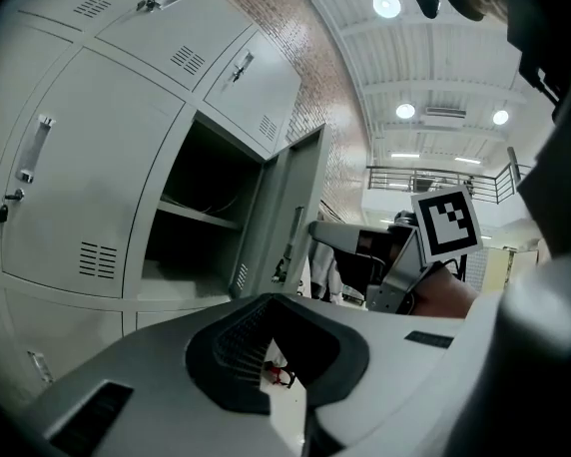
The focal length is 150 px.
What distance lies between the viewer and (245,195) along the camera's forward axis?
46.1 centimetres

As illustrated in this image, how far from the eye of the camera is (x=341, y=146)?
90.75 inches

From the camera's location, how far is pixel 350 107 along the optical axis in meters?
2.67

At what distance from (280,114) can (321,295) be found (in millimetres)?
1202

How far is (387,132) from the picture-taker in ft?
14.72

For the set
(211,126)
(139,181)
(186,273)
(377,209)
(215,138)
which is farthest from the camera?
(377,209)

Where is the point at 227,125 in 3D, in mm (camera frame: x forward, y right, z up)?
(298, -138, 249)

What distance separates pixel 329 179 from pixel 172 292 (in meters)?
2.12

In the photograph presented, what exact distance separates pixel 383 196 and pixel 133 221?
5377mm

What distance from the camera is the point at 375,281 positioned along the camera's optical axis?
159 millimetres

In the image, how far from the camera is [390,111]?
3670mm

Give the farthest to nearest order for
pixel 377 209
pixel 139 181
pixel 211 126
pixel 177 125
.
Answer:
pixel 377 209, pixel 211 126, pixel 177 125, pixel 139 181

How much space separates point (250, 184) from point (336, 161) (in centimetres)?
213.9

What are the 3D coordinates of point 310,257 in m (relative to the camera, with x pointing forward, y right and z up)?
(1.208, 0.206, -0.239)

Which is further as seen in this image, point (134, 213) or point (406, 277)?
point (134, 213)

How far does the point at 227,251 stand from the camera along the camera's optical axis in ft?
1.55

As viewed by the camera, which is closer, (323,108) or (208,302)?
(208,302)

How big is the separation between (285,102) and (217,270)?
0.67 metres

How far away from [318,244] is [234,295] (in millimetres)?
899

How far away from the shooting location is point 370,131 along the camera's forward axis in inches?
182.12

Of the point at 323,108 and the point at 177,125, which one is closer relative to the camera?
the point at 177,125

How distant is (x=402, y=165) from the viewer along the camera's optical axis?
4.48 m

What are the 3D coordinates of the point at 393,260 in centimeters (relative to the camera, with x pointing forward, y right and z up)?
(13.7, 11.1, -3.5)
